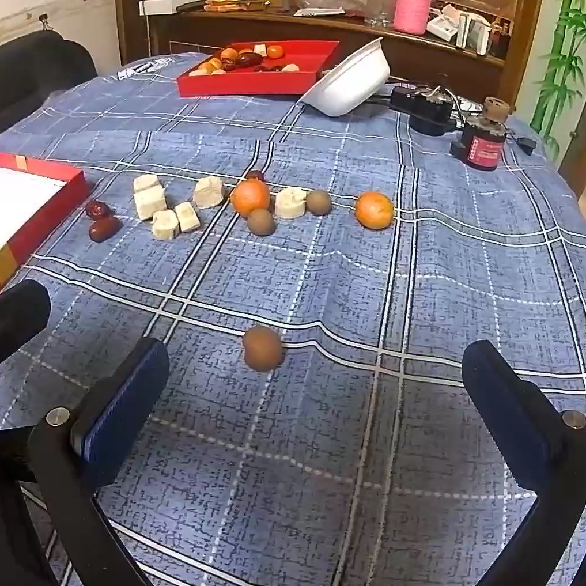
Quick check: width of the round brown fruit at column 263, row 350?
About 0.023 m.
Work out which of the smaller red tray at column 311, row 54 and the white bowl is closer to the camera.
The white bowl.
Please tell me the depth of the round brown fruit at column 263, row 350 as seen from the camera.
About 0.193 m.
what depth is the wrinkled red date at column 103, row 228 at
About 0.263 m.
